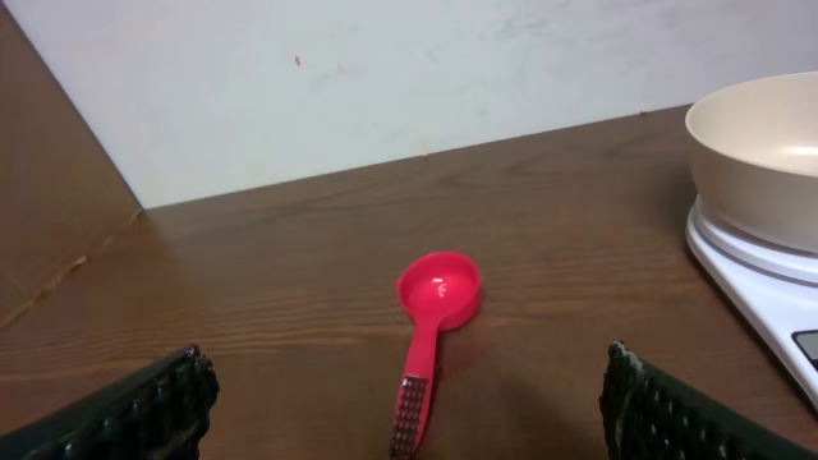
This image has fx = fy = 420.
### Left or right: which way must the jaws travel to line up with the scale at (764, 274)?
right

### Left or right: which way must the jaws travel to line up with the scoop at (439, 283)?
right

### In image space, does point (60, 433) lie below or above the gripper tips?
below

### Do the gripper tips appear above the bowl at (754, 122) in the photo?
no

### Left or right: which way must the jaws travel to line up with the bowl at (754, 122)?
right

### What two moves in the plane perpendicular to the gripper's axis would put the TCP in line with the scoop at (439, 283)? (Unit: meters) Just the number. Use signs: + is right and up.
(0.021, -0.118)

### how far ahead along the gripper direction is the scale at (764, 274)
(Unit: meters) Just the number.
0.149

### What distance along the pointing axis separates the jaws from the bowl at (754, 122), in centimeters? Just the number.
25.5

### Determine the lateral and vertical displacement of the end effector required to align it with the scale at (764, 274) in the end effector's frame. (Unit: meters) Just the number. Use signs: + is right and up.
(0.221, -0.066)

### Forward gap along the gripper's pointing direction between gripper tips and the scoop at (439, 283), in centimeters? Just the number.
21.8

